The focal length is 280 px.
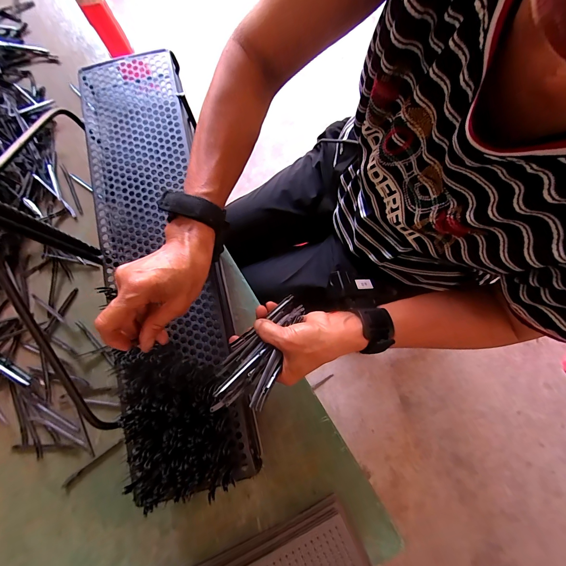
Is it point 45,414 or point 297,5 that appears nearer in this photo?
point 297,5

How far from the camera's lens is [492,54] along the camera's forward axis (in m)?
0.172

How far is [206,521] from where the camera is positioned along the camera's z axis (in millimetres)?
395

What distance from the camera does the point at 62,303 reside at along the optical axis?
44.5 centimetres

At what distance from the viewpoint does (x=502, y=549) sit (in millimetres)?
874

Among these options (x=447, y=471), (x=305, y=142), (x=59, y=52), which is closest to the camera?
(x=59, y=52)

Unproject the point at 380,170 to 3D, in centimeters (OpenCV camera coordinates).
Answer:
(10.7, -12.3, 31.0)

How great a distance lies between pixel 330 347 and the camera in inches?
11.33

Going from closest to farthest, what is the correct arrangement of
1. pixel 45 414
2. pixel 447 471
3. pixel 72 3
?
pixel 45 414 → pixel 72 3 → pixel 447 471

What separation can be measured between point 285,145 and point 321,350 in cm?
102.9

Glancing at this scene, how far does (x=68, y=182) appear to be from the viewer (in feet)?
1.569

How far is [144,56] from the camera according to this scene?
1.386 feet

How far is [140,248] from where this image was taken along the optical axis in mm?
378

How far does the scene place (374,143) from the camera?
31.9cm

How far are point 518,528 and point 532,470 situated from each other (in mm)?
174

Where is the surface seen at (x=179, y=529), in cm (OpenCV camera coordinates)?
(-14.4, 34.1, 39.4)

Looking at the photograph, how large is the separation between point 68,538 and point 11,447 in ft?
0.493

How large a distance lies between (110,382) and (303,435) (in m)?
0.296

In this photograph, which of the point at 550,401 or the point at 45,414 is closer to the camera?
the point at 45,414

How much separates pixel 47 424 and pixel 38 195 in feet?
1.185

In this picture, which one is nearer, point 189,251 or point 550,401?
point 189,251

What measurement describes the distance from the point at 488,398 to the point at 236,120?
114.2 centimetres

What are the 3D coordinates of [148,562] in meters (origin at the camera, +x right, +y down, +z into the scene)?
(-0.185, 0.385, 0.392)
